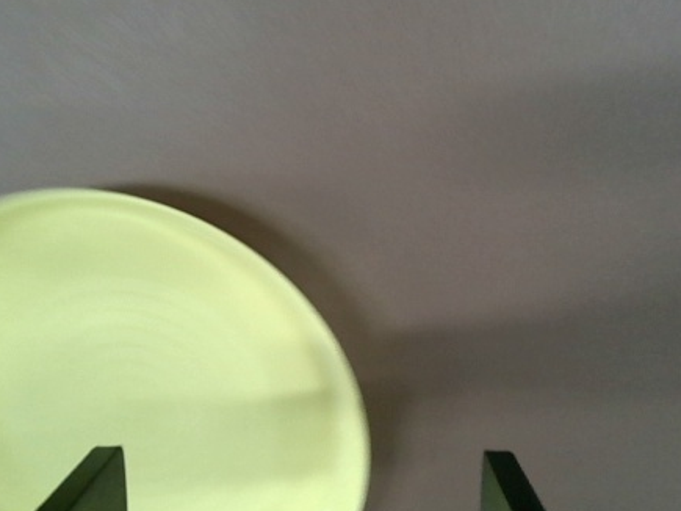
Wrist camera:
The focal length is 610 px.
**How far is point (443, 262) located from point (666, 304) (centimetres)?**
7.8

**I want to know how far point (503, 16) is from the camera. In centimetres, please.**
18.4

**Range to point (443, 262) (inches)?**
8.2

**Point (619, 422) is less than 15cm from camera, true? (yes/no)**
No.

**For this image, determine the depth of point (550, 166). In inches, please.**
7.7

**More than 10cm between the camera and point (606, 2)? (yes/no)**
Yes.

